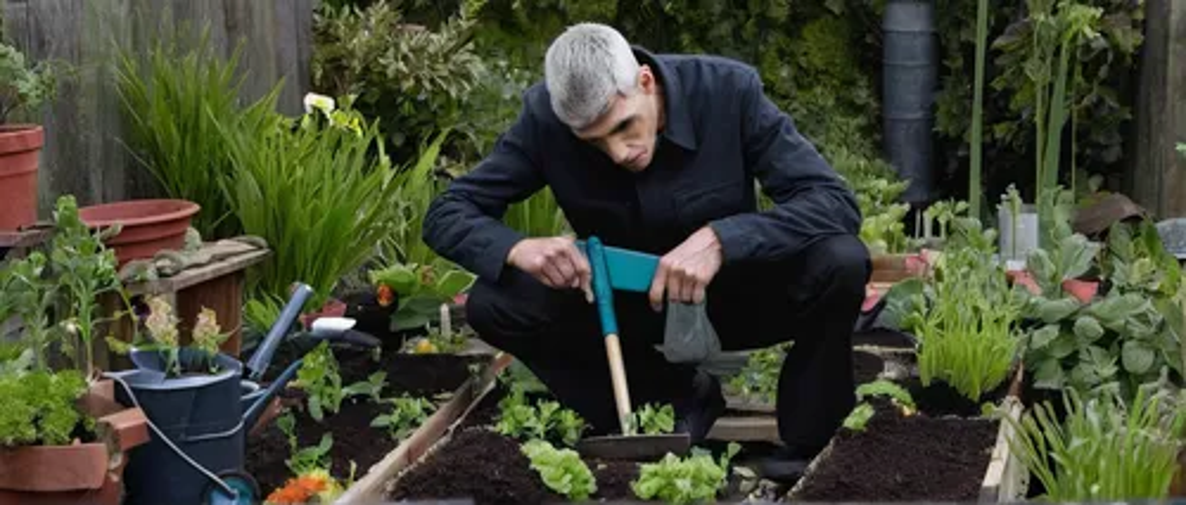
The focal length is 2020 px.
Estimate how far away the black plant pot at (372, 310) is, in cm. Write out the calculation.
Opposite edges: (343, 301), (396, 301)
Actual size ≈ 13.3 cm
Size in pixels = 396 - 343 = 53 px
Distance from the camera = focal length * actual size / size in pixels = 2020 * 13.3 / 53 = 506.9 cm
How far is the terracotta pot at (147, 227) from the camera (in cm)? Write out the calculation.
Opposite edges: (82, 221), (199, 206)
Actual size ≈ 27.5 cm
Size in pixels = sqrt((199 - 82)^2 + (221 - 206)^2) = 118 px
Distance from the camera = focal length * actual size / size in pixels = 2020 * 27.5 / 118 = 470.8 cm
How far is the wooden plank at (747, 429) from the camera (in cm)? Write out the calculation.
Opposite edges: (707, 435), (779, 437)
Actual size ≈ 15.6 cm
Size in pixels = sqrt((779 - 707)^2 + (437 - 435)^2) = 72 px
Distance from the camera = focal length * actual size / size in pixels = 2020 * 15.6 / 72 = 437.7 cm
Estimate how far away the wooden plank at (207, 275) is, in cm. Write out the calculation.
Opposite edges: (127, 290), (270, 251)
Actual size ≈ 33.7 cm
Size in pixels = sqrt((270 - 127)^2 + (290 - 251)^2) = 148 px
Distance from the camera = focal length * actual size / size in pixels = 2020 * 33.7 / 148 = 460.0 cm
